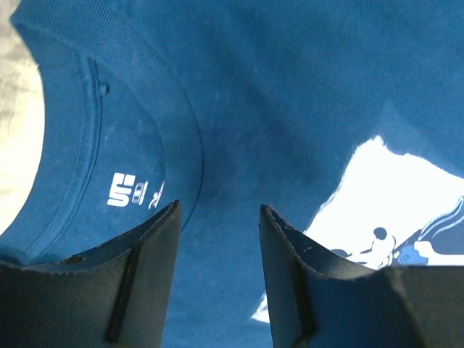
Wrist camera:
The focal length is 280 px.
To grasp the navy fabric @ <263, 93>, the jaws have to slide right.
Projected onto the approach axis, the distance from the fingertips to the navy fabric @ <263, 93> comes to 5.1 centimetres.
